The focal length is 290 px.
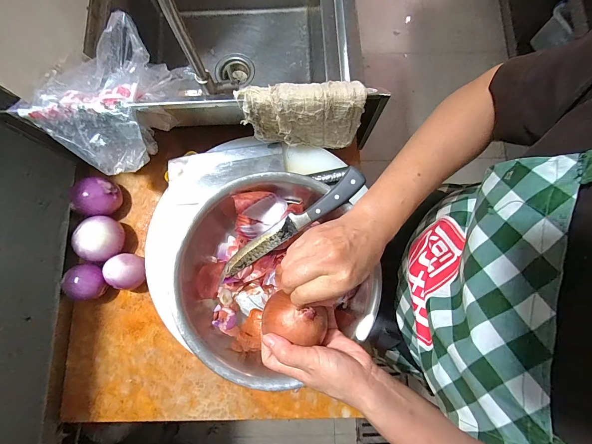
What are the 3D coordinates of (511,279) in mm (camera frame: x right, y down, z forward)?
(157, 42, 213)

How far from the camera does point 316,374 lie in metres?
0.284

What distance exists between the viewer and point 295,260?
0.273 meters

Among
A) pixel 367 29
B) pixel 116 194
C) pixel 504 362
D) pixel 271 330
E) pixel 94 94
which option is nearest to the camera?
pixel 504 362

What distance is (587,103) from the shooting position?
0.770ft

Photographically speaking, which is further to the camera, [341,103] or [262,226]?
[262,226]

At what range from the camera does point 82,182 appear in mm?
542

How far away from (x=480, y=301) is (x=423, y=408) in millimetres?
146

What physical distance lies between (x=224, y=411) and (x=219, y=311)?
0.224 meters

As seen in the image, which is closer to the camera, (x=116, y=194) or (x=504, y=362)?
(x=504, y=362)

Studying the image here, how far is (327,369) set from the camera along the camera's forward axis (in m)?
0.282

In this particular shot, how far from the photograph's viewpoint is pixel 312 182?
43.7 centimetres

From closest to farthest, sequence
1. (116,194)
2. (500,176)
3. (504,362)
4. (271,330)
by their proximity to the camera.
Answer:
1. (504,362)
2. (500,176)
3. (271,330)
4. (116,194)

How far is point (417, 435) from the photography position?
27.6cm

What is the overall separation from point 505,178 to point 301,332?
0.755 ft

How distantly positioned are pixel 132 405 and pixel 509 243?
64.4cm

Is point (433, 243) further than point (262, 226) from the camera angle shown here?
No

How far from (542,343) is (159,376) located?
59.0cm

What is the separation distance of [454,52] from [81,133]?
1743 millimetres

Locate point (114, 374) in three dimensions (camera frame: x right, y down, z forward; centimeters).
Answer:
(-34.1, 28.6, 54.8)

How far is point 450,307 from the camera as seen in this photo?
0.271 metres

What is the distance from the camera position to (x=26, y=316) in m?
0.523

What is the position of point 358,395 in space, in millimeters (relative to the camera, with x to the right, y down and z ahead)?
(59, 166, 278)
